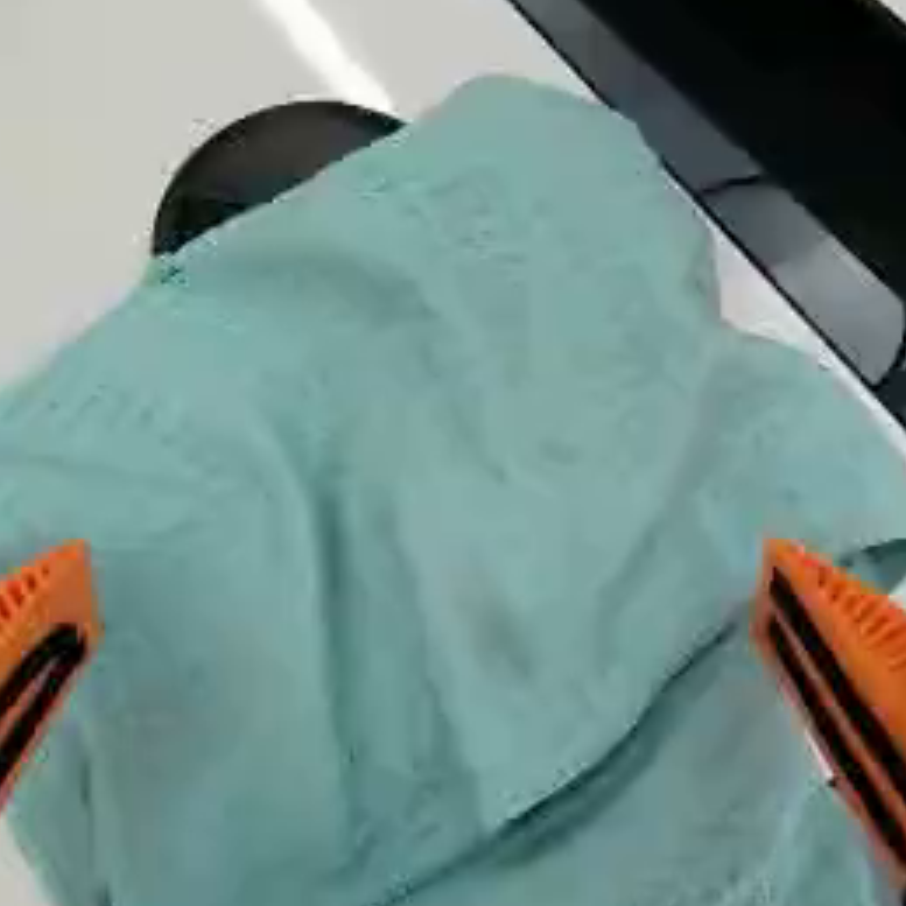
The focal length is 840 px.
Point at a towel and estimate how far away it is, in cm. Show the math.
Position in the image: (435, 834)
Edge pixels: (57, 905), (884, 435)
Size in pixels = sqrt((884 - 57)^2 + (905 - 435)^2) = 951 px
True size: about 20.3 cm
Distance = focal length * true size / size in pixels = 840 * 20.3 / 951 = 17.9 cm
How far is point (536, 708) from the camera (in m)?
0.16
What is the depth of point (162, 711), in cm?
17.5
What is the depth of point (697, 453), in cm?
18.0
